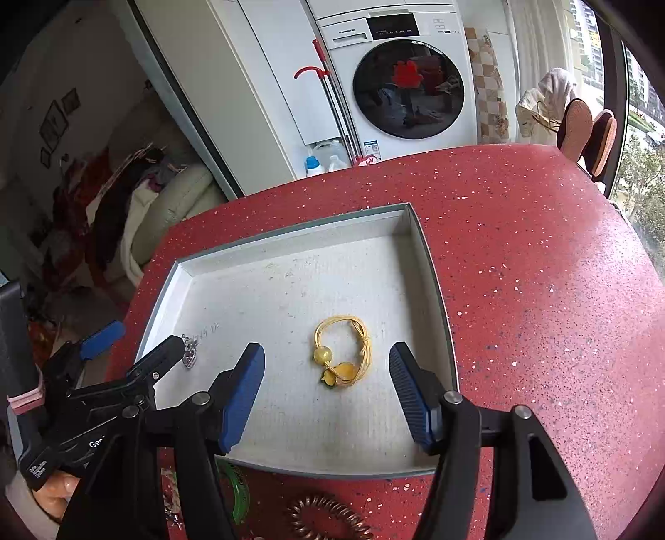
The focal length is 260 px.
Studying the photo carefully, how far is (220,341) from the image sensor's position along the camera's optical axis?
230 millimetres

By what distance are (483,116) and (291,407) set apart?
1378 millimetres

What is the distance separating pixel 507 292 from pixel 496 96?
123.5 centimetres

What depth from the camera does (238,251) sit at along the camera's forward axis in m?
0.275

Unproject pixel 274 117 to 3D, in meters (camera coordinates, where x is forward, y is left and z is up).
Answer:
(0.829, 0.198, 0.645)

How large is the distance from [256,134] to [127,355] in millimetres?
856

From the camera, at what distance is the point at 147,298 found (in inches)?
13.41

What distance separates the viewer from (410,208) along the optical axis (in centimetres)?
21.1

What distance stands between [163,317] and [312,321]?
0.615 feet

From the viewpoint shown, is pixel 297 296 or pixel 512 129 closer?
pixel 297 296

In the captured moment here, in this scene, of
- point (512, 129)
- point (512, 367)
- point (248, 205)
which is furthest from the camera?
point (512, 129)

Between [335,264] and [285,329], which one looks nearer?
[285,329]

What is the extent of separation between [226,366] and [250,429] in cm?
6.4

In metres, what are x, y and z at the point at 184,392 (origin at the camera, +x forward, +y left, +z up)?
(0.208, 0.139, -0.107)

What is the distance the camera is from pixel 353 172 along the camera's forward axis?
34.6 cm

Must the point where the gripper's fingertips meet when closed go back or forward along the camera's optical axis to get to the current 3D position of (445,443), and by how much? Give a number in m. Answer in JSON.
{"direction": "back", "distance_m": 0.071}

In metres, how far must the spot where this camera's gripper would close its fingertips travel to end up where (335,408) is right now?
0.061

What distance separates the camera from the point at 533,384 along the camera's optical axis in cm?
12.3

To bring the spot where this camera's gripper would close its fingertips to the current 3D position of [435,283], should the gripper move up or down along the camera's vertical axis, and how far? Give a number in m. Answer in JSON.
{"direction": "up", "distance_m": 0.037}

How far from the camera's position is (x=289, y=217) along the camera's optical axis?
0.324m

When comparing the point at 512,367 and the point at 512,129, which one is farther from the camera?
the point at 512,129

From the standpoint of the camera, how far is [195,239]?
1.269ft

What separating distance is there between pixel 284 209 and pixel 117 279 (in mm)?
1127

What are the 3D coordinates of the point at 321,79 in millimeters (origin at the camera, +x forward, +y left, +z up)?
(694, 16, 727)

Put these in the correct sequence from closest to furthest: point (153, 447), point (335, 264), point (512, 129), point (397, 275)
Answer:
point (153, 447)
point (397, 275)
point (335, 264)
point (512, 129)

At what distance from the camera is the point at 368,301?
0.208 metres

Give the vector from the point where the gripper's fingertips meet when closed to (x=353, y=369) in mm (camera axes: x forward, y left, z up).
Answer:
(42, -19, -23)
